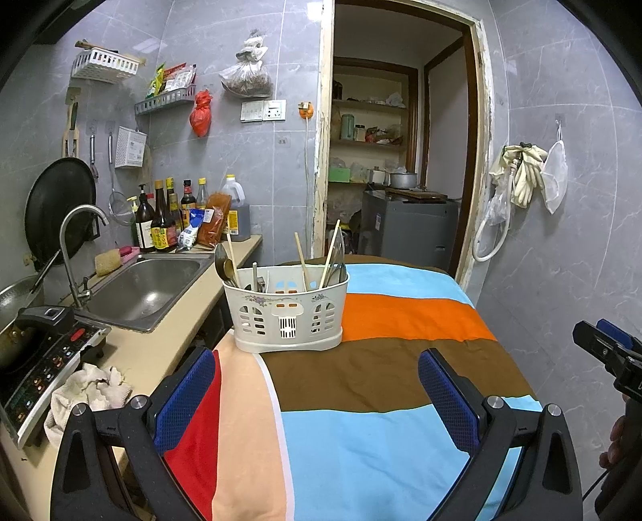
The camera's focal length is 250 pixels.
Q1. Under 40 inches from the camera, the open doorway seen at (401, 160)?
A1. No

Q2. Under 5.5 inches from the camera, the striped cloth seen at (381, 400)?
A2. No

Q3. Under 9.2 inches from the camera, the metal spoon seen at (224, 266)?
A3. No

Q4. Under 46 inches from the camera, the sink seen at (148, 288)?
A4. Yes

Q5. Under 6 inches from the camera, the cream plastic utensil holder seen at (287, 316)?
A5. No

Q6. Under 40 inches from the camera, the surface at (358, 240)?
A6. No

